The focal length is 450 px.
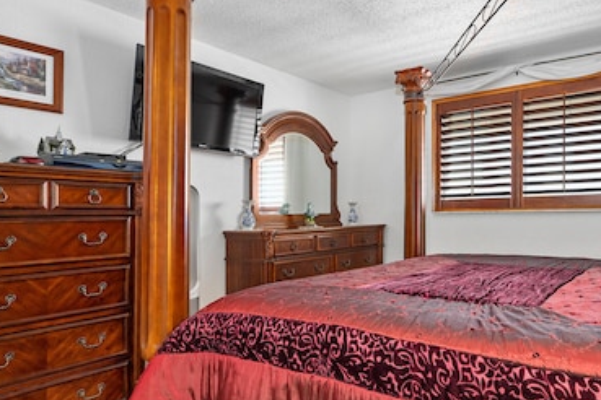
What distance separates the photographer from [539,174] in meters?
3.73

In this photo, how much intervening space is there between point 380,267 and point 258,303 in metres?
0.98

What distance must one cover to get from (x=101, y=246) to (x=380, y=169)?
125 inches

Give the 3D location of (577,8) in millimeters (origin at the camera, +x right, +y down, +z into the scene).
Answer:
(1844, -1270, 2795)

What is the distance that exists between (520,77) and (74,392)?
3.98 metres

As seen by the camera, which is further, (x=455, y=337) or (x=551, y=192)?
(x=551, y=192)

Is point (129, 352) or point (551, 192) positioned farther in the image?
point (551, 192)

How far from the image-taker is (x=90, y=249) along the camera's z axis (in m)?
2.40

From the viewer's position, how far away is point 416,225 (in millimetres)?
3172

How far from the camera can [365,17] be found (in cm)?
310

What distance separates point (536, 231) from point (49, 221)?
3570mm

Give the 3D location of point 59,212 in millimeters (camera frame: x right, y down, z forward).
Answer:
(-1099, 64, 2305)

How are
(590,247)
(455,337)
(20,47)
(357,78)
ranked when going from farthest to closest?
1. (357,78)
2. (590,247)
3. (20,47)
4. (455,337)

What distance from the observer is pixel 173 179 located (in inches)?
64.4

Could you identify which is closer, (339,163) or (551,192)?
(551,192)

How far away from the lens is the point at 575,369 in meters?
0.88

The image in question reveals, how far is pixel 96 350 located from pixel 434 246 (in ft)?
10.4

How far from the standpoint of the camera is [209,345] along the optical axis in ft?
4.99

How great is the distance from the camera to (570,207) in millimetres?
3533

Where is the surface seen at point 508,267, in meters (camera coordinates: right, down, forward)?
(1.11, 0.36, 2.23)

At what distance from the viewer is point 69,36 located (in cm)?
305

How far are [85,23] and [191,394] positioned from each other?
255 centimetres

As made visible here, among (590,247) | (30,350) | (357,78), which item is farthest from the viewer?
(357,78)
